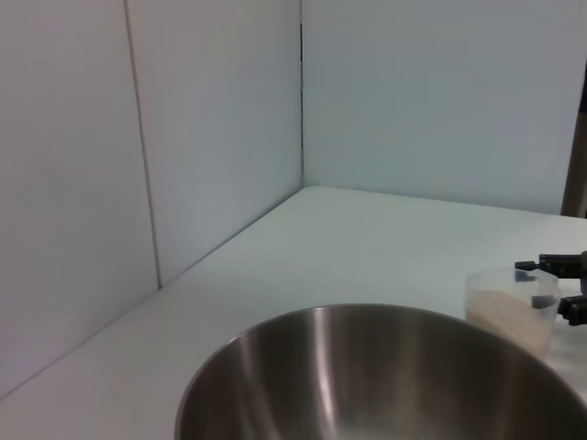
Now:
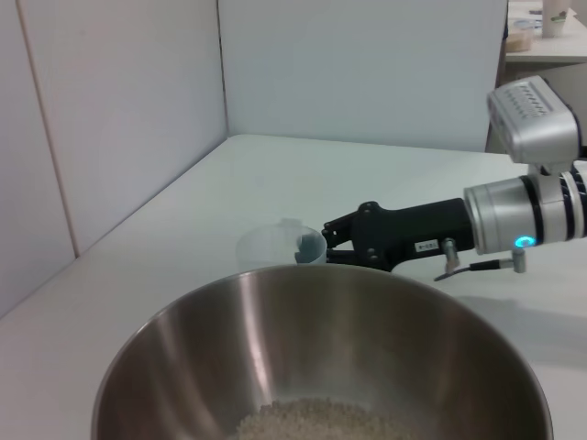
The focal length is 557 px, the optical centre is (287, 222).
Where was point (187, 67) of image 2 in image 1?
[270, 122]
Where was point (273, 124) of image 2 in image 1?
[345, 178]
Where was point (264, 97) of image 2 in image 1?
[338, 153]
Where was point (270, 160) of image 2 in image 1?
[340, 212]
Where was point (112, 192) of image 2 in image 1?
[196, 231]
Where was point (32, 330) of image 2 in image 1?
[119, 348]
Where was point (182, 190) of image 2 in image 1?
[258, 234]
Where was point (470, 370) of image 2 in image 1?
[534, 418]
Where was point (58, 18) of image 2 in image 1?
[167, 75]
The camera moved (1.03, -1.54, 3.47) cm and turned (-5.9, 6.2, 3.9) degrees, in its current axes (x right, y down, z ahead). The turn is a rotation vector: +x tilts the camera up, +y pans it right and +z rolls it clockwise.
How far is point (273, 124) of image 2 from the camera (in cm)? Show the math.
Same point in image 1: (345, 178)
Lens distortion: small
With the camera's turn undone = (345, 178) rotated by (5.9, -6.2, -3.9) degrees = (280, 118)
Parallax in x = 280 - 273 = 7 px, too small to triangulate
Estimated depth ~ 88.5 cm
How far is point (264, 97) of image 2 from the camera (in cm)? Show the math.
Same point in image 1: (338, 153)
Lens distortion: small
With the camera's turn undone = (338, 153) rotated by (5.9, -6.2, -3.9) degrees = (271, 93)
Parallax in x = 271 - 264 = 7 px, too small to triangulate
Estimated depth ~ 86.7 cm
